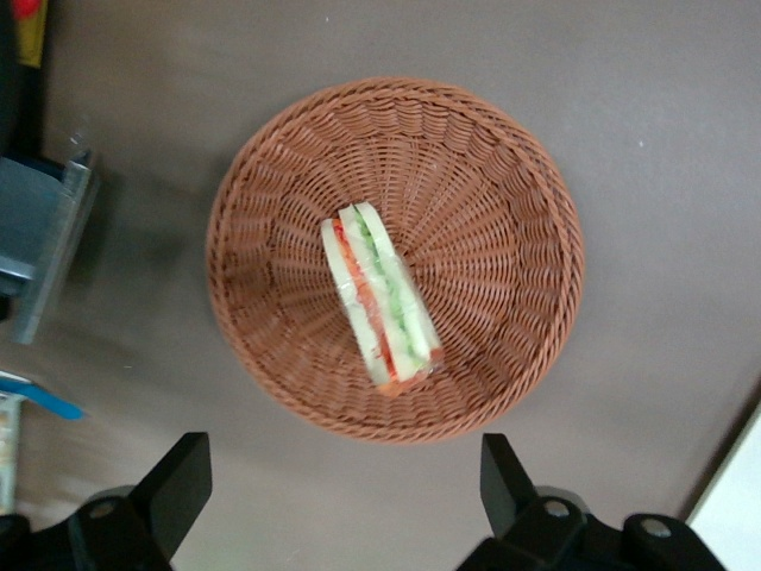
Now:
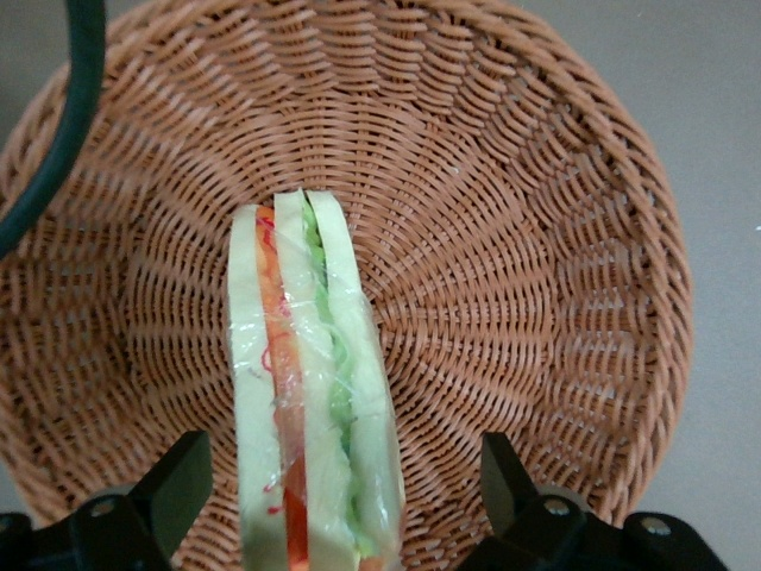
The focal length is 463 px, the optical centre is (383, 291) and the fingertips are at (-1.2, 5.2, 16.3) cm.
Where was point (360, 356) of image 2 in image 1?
[400, 286]
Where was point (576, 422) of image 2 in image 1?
[521, 333]
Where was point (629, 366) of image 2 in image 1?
[547, 306]
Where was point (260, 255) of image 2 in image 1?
[341, 247]
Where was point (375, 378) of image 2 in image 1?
[409, 295]
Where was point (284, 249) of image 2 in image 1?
[352, 241]
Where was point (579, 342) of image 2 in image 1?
[528, 289]
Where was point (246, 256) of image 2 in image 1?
[334, 249]
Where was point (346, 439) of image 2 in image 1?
[401, 323]
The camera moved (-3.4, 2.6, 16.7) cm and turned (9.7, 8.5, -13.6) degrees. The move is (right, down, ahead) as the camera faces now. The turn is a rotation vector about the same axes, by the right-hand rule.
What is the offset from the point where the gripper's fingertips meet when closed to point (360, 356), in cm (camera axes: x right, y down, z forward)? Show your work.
Match in image 1: (400, 286)
Lens distortion: small
With the camera's turn undone = (400, 286) rotated by (-9.7, -8.5, 13.6) degrees = (323, 361)
Shift in x = 323 - 360 = -37 px
Pixels from centre = 323 - 383 = -60 px
Depth = (focal length * move right - pixels from centre * move ahead) / shift = (463 * (-3.4) - (-60) * 16.7) / (-37) = (-1574.2 - (-1002)) / (-37) = -572.2 / (-37) = 15.5 cm
Right of the camera = (x - centre x) * depth / focal length = (360 - 383) * 15.5 / 463 = -0.8 cm
Down from the camera = (y - centre y) * depth / focal length = (356 - 291) * 15.5 / 463 = 2.2 cm
Offset = (right, down, depth) - fingertips = (-0.8, 2.2, 15.5) - (-1.2, 5.2, 16.3) = (0.4, -3.0, -0.8) cm
Between the fingers? no
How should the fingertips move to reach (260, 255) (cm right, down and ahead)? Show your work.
Match in image 1: (341, 247)
Lens distortion: small
With the camera's turn undone = (341, 247) rotated by (-9.7, -8.5, 13.6) degrees = (274, 308)
Shift in y = 308 - 255 = 53 px
Pixels from centre = 308 - 291 = 17 px
Depth = (focal length * move down - pixels from centre * move ahead) / shift = (463 * 2.6 - 17 * 16.7) / 53 = (1203.8 - 283.9) / 53 = 919.9 / 53 = 17.4 cm
Right of the camera = (x - centre x) * depth / focal length = (260 - 383) * 17.4 / 463 = -4.6 cm
Down from the camera = (y - centre y) * depth / focal length = (255 - 291) * 17.4 / 463 = -1.4 cm
Offset = (right, down, depth) - fingertips = (-4.6, -1.4, 17.4) - (-1.2, 5.2, 16.3) = (-3.4, -6.6, 1.1) cm
Between the fingers? no
